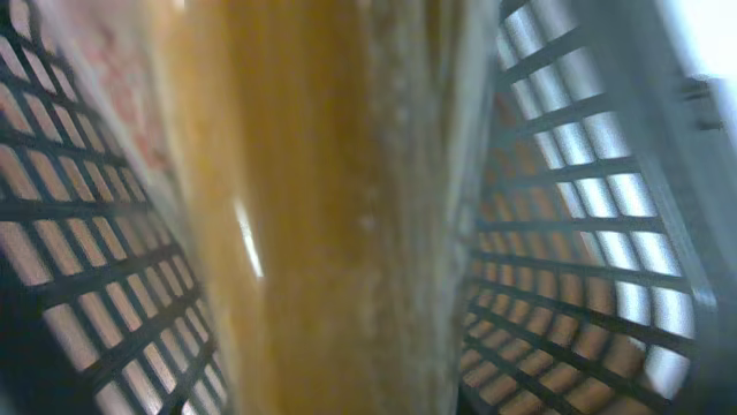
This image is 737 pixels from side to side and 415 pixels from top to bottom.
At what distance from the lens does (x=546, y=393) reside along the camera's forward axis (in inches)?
9.11

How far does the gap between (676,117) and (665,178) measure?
3.2 cm

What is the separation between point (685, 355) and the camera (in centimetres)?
20.5

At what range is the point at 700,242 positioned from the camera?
0.191 m

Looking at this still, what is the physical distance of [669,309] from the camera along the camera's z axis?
216 mm

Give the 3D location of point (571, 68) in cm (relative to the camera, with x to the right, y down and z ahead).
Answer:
(11.6, -7.7, 20.7)

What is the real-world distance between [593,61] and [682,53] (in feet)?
0.121

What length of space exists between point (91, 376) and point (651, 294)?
0.960 feet

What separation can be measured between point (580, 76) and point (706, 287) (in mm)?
132

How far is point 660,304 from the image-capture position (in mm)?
221

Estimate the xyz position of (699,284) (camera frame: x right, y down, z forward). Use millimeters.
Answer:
(182, 42, 201)

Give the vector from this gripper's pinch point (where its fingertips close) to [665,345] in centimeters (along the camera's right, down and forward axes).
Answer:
(17.3, 4.5, 11.9)

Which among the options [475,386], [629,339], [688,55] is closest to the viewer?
[688,55]

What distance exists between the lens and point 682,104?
174 mm

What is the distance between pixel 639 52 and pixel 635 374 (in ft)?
0.576

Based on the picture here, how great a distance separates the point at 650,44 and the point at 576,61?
3.5cm

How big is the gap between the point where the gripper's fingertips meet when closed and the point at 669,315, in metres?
0.217

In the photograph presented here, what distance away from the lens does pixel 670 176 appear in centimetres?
18.9

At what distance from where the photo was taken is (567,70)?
0.210m

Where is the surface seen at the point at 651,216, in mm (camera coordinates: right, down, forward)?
(159, 6, 206)

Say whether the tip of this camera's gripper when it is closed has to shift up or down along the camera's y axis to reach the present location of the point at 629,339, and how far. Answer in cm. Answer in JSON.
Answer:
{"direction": "down", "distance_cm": 4.8}

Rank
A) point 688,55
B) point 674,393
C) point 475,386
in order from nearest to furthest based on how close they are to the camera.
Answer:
point 688,55 < point 674,393 < point 475,386

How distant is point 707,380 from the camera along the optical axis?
19.4cm

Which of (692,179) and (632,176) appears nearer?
(692,179)

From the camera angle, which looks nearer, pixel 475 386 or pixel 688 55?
pixel 688 55

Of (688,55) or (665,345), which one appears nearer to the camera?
(688,55)
